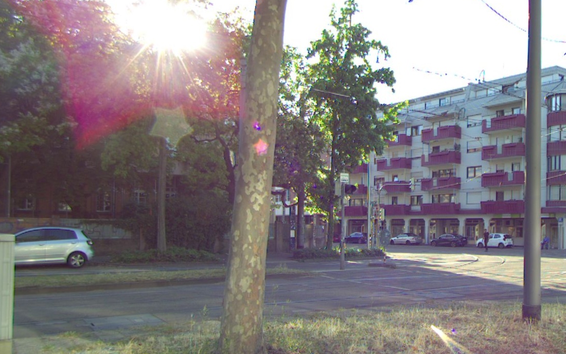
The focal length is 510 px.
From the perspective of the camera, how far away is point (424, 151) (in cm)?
6000

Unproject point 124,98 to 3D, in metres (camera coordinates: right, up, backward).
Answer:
(-5.82, 2.77, -20.24)

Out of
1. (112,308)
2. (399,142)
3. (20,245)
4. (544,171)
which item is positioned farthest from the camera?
(399,142)

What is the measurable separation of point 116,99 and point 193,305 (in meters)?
14.6

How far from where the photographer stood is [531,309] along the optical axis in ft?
21.5

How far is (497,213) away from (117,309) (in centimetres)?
4892

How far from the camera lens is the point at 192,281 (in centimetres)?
1399

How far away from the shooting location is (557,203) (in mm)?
44877

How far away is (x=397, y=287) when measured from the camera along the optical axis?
41.1 feet

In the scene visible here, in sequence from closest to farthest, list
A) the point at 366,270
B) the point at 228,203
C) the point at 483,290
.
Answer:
1. the point at 228,203
2. the point at 483,290
3. the point at 366,270

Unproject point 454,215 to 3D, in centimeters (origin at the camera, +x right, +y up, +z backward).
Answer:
(2117, -446, -6030)

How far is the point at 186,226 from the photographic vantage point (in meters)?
28.3

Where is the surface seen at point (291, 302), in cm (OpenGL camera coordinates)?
(18, -243, -1017)

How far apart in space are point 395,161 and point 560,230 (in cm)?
2134

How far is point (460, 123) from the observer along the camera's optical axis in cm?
5599

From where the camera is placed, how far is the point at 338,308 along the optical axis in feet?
27.9

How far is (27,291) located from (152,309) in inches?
168

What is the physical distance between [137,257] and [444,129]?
42.1 m

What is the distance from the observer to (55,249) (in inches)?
805

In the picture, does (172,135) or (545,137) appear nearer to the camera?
(172,135)

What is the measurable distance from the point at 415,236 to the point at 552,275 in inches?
1705

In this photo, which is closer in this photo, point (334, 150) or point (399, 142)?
point (334, 150)

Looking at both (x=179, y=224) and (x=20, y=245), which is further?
(x=179, y=224)
